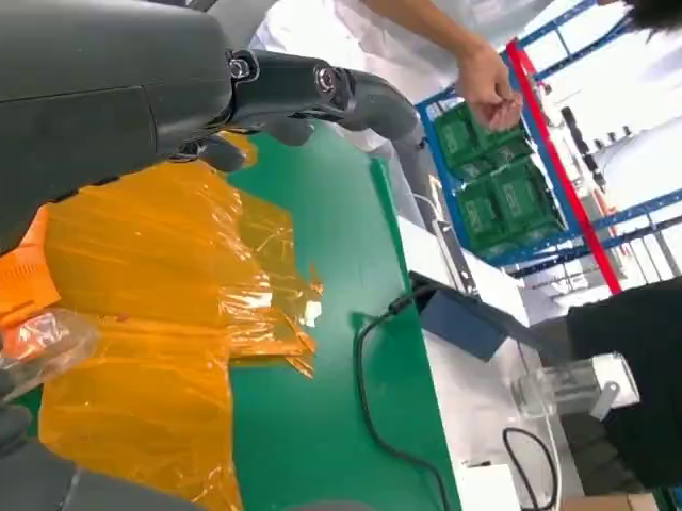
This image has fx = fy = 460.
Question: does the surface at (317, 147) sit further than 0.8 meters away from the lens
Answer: No

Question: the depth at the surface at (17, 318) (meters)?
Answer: 0.177 meters, roughly.

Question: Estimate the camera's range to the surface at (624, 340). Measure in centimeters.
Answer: That's 97.6 centimeters.

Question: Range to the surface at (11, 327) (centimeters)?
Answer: Looks like 17.6 centimeters.

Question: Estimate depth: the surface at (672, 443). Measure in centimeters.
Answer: 90.2 centimeters.

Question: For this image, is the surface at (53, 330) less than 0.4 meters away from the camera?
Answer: Yes

